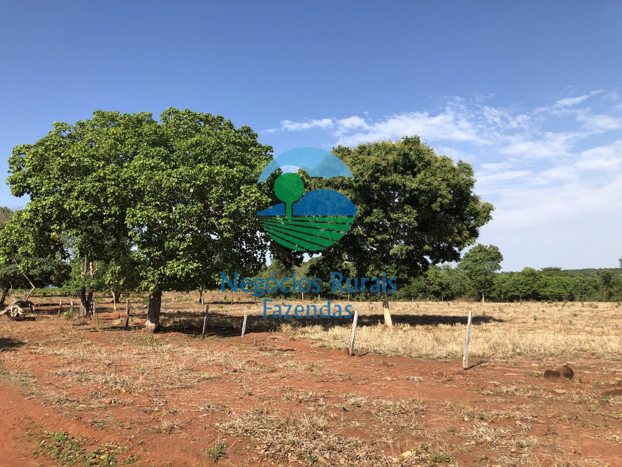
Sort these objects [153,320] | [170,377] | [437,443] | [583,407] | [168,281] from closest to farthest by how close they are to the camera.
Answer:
[437,443]
[583,407]
[170,377]
[168,281]
[153,320]

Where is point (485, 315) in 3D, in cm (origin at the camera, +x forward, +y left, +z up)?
(3684, -1672, -788)

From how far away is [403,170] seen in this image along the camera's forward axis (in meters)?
25.2

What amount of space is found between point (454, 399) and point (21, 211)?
868 inches

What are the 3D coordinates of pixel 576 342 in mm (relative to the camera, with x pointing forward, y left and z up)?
(18484, -12767, -5237)

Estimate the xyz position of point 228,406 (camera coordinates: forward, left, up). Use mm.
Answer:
(9367, 2002, -4199)

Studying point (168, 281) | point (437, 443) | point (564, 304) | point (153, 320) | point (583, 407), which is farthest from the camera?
point (564, 304)

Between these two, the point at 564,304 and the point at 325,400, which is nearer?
the point at 325,400

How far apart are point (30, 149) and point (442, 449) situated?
24.5 m

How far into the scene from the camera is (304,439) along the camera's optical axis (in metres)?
7.38

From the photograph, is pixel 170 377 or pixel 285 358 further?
pixel 285 358

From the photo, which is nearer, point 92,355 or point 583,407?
point 583,407

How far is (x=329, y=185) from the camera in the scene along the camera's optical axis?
26078mm

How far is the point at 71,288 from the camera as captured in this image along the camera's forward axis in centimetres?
2927

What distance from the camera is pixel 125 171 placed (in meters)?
19.2

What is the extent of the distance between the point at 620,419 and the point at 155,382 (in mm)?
11744

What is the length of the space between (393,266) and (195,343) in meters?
13.0

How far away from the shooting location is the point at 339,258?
1060 inches

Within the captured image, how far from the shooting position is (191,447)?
23.1ft

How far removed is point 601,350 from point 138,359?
63.3ft

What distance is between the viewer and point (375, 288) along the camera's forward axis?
29.0m

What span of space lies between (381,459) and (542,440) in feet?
10.9

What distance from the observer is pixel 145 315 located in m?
36.8
